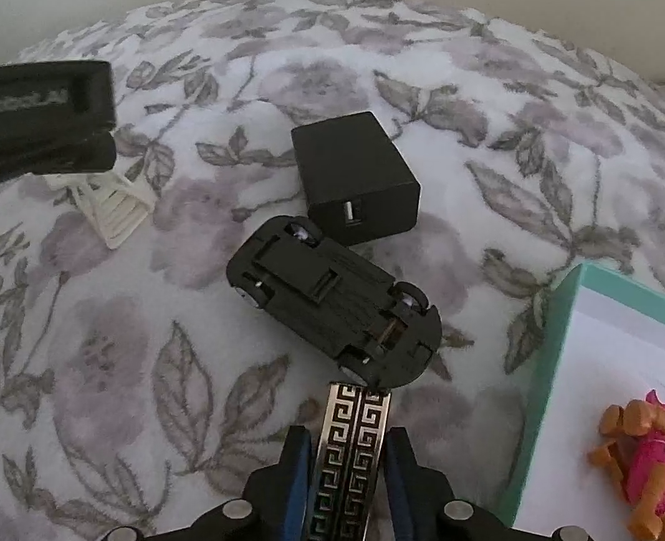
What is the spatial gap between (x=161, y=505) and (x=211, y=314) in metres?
0.079

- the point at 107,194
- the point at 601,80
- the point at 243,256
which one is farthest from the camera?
the point at 601,80

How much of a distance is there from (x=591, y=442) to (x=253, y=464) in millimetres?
127

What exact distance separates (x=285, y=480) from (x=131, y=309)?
0.113 meters

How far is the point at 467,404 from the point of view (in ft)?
0.409

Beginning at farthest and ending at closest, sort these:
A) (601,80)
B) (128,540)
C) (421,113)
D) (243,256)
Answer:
(601,80), (421,113), (243,256), (128,540)

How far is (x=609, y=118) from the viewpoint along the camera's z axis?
0.199 m

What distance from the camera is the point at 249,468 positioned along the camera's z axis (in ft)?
0.392

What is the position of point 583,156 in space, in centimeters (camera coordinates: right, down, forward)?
(13.7, -7.0, 17.5)

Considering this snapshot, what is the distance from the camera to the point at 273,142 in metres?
0.195

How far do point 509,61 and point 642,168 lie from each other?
119mm

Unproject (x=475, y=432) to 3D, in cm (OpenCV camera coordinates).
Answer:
(5.1, 5.6, 12.0)

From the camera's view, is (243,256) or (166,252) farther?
(166,252)

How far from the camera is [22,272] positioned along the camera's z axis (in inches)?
6.89

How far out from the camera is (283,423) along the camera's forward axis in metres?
0.127

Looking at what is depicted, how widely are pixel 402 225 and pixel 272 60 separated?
16.5cm

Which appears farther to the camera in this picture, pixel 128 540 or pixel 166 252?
pixel 166 252

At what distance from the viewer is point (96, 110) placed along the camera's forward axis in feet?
0.267

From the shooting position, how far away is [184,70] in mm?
254

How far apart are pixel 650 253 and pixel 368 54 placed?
206 millimetres

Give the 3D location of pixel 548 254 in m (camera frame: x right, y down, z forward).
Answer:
(0.096, -0.010, 0.152)

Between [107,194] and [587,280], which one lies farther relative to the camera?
[107,194]

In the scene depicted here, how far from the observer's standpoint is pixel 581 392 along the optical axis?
0.118 meters
